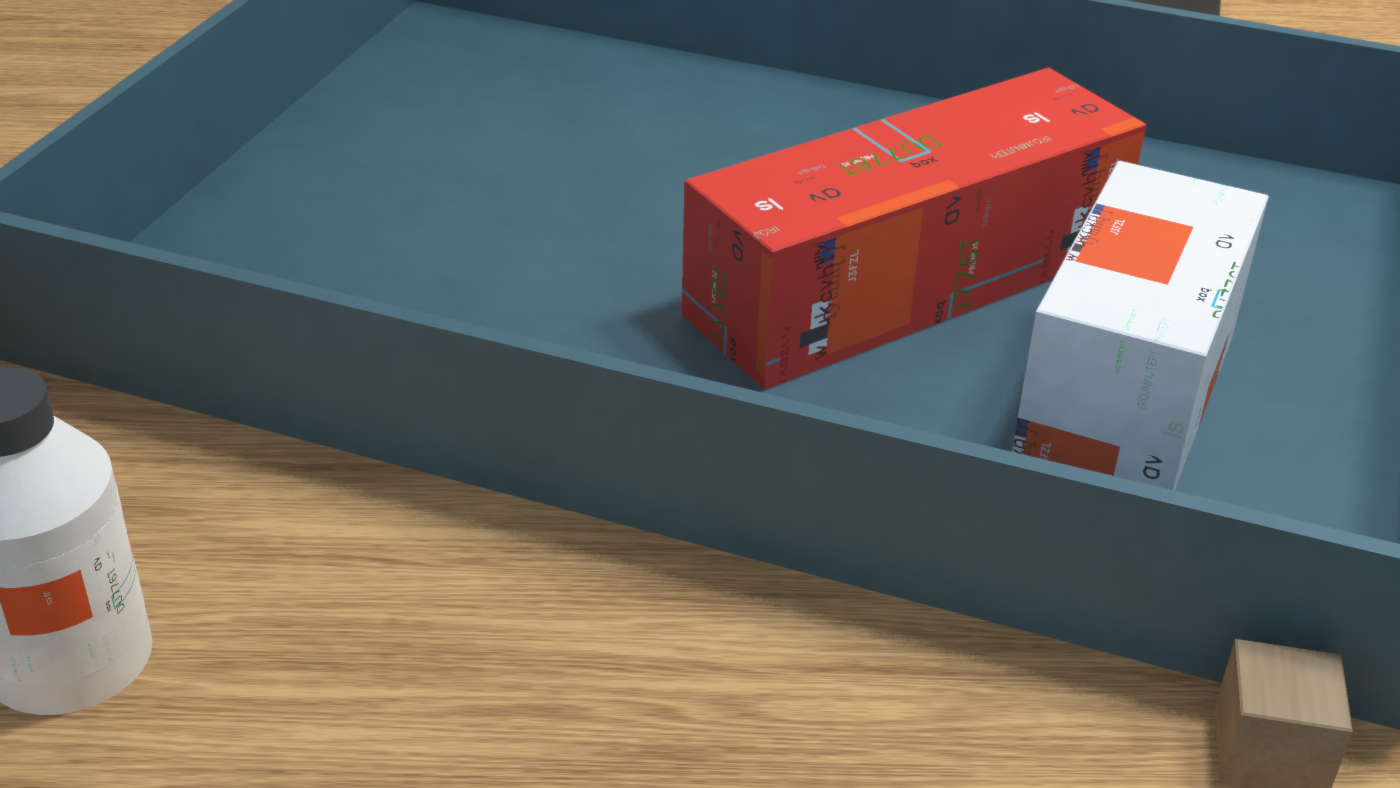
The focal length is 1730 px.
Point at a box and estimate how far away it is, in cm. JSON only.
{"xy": [895, 222], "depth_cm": 73.7}
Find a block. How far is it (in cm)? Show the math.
Pixel: (1281, 717)
Edge pixels: (1215, 713), (1349, 713)
Size in pixels = 1349 - 1215 = 134 px
Real size: about 4.5 cm
Distance = focal length * real size / size in pixels = 1730 * 4.5 / 134 = 58.1 cm
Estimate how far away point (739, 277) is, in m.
0.734
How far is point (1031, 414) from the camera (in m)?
0.694
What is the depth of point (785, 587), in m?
0.655
